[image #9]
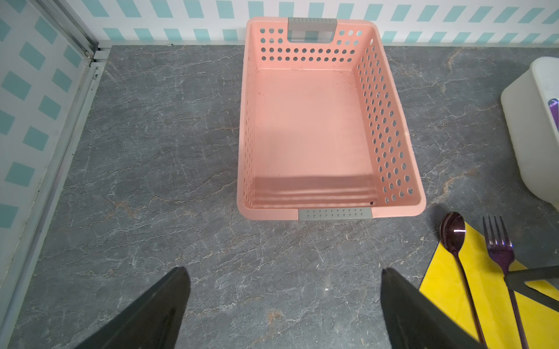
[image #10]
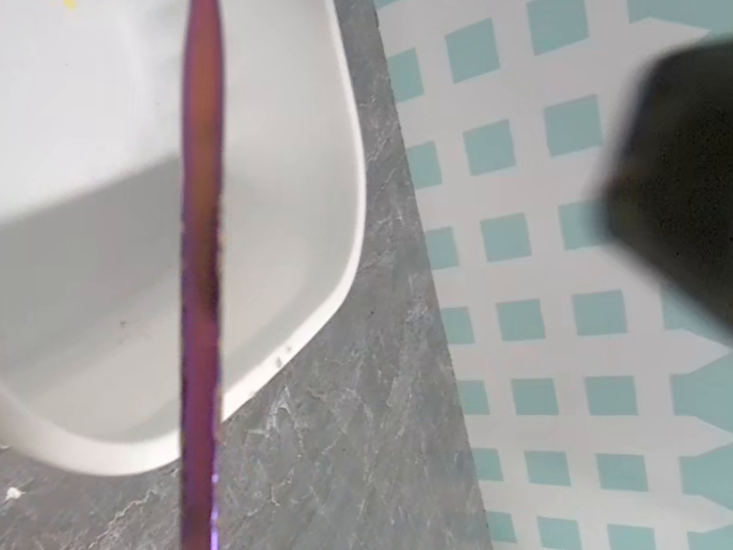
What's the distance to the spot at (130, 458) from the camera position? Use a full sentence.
From where the picture was taken, the spot at (130, 458) is about 108 mm away.

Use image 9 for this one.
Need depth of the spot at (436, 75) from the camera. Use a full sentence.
The range from the camera to the spot at (436, 75) is 403 mm.

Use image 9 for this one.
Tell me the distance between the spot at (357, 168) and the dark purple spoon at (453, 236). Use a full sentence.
The straight-line distance between the spot at (357, 168) and the dark purple spoon at (453, 236) is 154 mm.

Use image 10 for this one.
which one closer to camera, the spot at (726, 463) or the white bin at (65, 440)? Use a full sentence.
Measured from the camera, the closer of the spot at (726, 463) and the white bin at (65, 440) is the white bin at (65, 440).

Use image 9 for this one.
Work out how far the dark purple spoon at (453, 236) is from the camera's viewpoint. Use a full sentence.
The camera sees the dark purple spoon at (453, 236) at a depth of 273 mm.

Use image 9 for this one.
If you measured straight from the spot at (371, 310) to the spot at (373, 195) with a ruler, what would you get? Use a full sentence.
The 3D distance between the spot at (371, 310) and the spot at (373, 195) comes to 143 mm.

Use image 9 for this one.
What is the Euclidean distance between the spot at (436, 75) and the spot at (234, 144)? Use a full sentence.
The estimated distance from the spot at (234, 144) to the spot at (436, 75) is 430 mm.

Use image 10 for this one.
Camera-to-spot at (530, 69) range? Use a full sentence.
Seen from the camera, the spot at (530, 69) lies at a depth of 460 mm.

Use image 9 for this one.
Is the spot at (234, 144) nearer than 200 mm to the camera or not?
No.

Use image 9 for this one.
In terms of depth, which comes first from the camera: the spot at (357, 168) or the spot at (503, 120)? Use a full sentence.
The spot at (357, 168) and the spot at (503, 120) differ in depth, and the closer of them is the spot at (357, 168).

